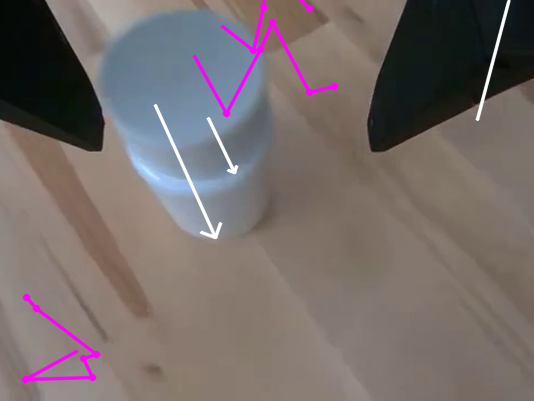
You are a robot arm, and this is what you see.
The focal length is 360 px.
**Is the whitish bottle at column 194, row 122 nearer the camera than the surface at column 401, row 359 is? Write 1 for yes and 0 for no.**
1

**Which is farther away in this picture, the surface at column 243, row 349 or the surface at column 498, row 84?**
The surface at column 243, row 349 is farther.

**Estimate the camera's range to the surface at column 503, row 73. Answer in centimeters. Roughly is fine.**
I'd estimate 6cm.

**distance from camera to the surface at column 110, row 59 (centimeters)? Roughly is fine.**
That's 8cm.

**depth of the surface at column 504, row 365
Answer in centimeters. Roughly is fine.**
I'd estimate 12cm.

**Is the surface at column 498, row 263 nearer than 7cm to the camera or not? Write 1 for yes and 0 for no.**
0

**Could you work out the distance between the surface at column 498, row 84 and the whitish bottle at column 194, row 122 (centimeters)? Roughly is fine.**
Estimated: 6cm.

